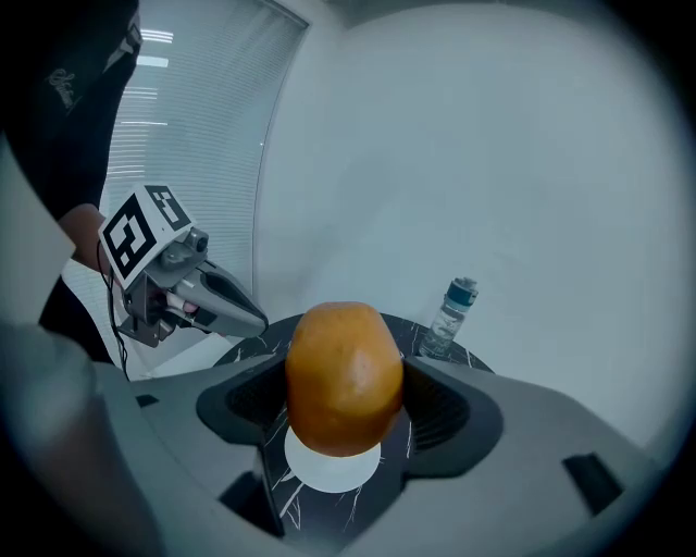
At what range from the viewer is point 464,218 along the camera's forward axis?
1.667 feet

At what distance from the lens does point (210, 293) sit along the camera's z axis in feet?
0.45

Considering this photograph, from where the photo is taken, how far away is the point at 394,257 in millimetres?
652

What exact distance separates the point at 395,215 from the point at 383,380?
0.64 metres

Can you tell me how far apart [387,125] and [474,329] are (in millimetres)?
913

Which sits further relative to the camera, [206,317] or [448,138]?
[448,138]

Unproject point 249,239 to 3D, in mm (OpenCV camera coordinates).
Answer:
(-572, -212, 866)

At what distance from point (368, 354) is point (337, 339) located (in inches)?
0.59

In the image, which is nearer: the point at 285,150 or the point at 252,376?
the point at 252,376

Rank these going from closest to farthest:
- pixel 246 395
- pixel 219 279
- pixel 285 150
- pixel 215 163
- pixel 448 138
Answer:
pixel 246 395 < pixel 219 279 < pixel 448 138 < pixel 215 163 < pixel 285 150

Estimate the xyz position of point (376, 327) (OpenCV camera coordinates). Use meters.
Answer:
(0.015, 0.027, 0.081)

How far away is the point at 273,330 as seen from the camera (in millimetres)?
436

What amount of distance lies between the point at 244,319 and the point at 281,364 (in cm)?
10.3

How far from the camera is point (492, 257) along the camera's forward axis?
0.48 m

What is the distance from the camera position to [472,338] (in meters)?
0.56

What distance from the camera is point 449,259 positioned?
56.8 cm

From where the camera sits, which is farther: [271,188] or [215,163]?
[271,188]

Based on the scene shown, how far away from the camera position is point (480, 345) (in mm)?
543

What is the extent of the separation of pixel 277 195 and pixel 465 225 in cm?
88.5

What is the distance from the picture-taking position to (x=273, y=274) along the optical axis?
0.92 meters

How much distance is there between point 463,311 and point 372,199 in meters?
0.52

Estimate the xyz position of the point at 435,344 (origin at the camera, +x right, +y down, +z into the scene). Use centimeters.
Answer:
(24.0, 18.6, 39.8)

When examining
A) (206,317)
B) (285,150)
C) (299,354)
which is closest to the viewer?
(299,354)
